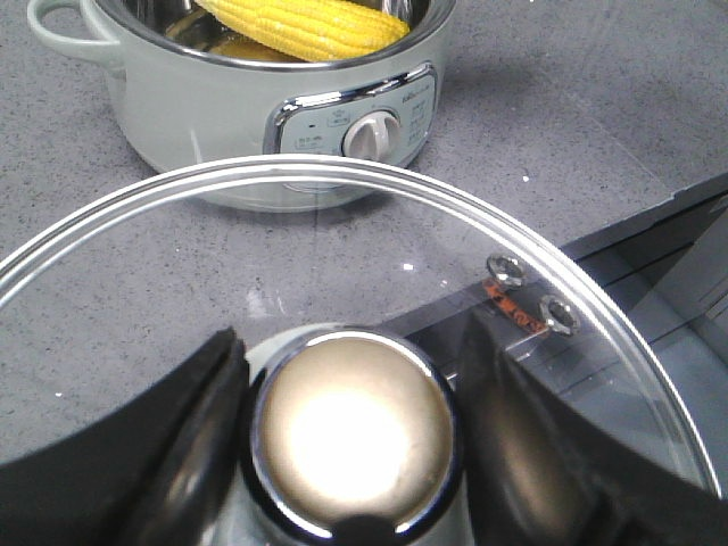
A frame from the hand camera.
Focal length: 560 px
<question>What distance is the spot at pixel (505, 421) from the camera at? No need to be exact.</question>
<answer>9cm.</answer>
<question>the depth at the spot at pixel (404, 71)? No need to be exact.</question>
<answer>33cm.</answer>
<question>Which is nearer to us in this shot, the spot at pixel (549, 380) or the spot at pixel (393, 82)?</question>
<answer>The spot at pixel (549, 380).</answer>
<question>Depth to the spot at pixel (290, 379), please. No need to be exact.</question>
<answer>10cm.</answer>
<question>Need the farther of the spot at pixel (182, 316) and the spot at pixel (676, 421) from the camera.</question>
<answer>The spot at pixel (182, 316).</answer>
